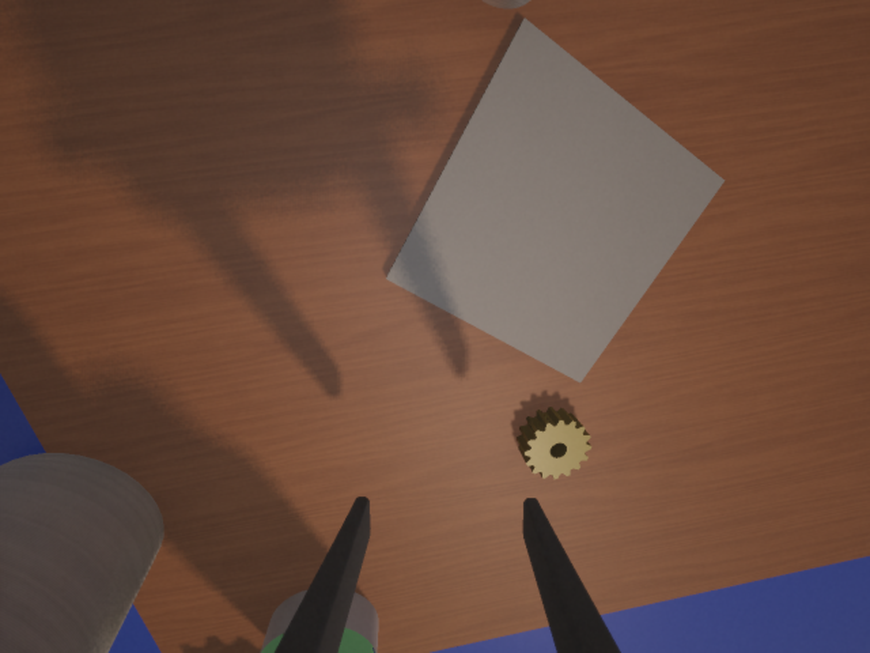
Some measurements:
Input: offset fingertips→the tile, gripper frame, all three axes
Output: Looks like 0.03 m to the right, 0.09 m up and 0.03 m forward.
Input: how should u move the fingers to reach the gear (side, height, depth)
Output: Move the gripper 0.04 m to the right, 0.01 m up and 0.03 m forward.
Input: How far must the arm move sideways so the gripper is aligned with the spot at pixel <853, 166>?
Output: That's 0.14 m to the right.
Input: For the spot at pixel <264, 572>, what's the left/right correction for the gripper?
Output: Just about 0.08 m to the left.
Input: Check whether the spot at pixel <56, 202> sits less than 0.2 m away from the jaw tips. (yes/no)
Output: Yes.
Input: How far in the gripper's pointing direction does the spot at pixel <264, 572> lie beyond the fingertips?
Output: Roughly 0.03 m.
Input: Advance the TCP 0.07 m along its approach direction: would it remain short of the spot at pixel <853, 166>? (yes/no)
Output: No.
